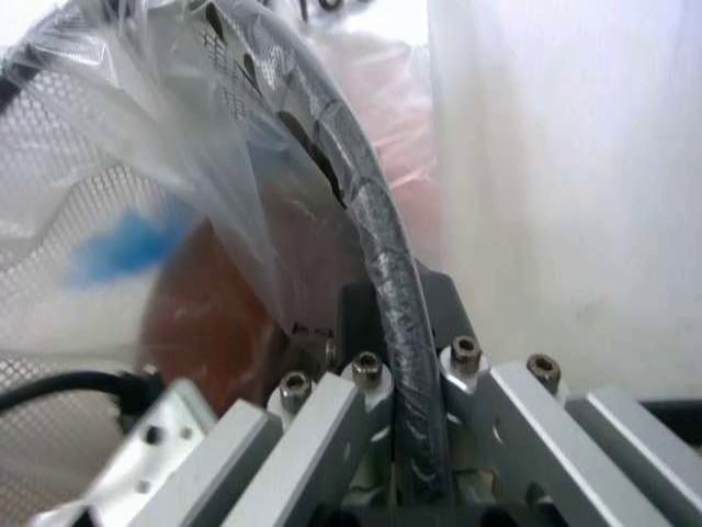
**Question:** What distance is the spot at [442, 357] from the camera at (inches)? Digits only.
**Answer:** 3.6

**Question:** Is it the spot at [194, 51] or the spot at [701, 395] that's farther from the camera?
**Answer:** spot at [701, 395]

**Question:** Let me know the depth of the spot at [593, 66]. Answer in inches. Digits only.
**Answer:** 13.3

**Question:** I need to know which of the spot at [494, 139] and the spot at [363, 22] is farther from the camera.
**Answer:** spot at [494, 139]

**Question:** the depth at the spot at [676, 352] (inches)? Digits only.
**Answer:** 16.5

